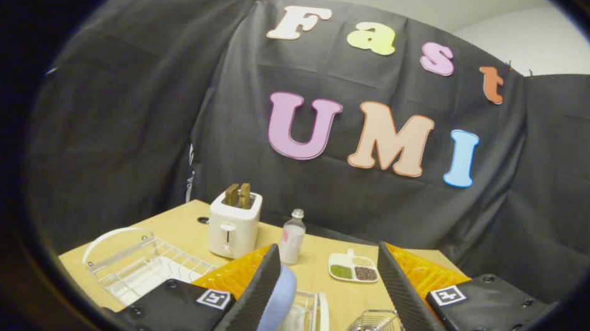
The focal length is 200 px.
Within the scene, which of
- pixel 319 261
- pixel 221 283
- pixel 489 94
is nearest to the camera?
pixel 221 283

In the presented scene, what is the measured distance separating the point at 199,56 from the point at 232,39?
234 mm

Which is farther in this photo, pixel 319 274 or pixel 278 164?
pixel 278 164

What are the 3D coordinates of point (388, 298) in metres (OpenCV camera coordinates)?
(0.229, 0.417, 0.393)

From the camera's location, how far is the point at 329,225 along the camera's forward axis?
0.878 meters

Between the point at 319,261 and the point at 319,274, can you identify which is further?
the point at 319,261

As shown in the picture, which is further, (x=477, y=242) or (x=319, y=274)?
(x=477, y=242)

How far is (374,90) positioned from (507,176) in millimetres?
863

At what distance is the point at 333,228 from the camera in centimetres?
87.4

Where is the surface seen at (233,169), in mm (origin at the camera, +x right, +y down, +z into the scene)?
(-290, 21, 926)

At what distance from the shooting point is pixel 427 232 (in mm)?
747

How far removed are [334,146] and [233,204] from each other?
1.625 ft

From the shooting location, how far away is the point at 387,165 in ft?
2.631

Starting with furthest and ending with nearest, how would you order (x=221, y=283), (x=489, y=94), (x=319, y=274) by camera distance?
1. (x=489, y=94)
2. (x=319, y=274)
3. (x=221, y=283)

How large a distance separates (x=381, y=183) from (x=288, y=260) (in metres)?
0.532

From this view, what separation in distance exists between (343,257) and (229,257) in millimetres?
354

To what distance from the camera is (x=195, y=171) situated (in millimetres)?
966

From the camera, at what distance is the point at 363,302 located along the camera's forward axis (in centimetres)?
38.6

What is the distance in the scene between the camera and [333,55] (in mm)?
810

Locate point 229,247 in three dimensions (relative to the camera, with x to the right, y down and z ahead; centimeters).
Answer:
(-18.7, 25.0, 49.4)

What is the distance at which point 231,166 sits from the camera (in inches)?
36.39

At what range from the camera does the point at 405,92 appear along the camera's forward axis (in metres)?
0.764

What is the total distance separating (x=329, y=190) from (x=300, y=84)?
55.4 centimetres
